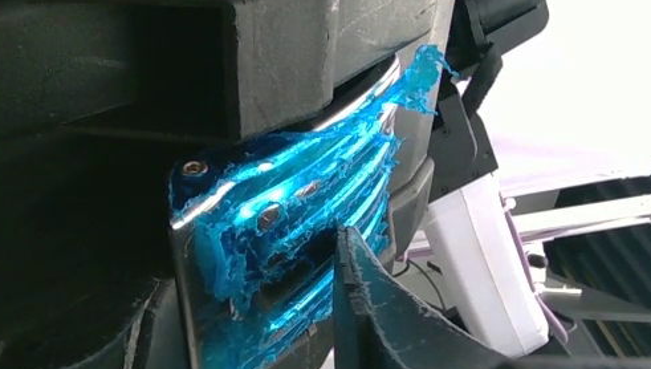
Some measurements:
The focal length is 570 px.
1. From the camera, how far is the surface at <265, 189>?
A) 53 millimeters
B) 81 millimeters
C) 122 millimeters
C) 122 millimeters
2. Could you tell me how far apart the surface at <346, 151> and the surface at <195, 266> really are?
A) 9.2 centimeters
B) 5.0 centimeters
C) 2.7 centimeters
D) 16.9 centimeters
B) 5.0 centimeters
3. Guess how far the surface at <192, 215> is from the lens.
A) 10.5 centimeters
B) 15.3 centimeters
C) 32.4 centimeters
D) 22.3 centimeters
A) 10.5 centimeters
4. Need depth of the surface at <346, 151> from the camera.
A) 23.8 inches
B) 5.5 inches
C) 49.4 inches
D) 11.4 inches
B) 5.5 inches
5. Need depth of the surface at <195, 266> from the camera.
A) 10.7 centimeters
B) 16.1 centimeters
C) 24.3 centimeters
A) 10.7 centimeters
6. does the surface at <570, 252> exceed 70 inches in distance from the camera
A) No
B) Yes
B) Yes
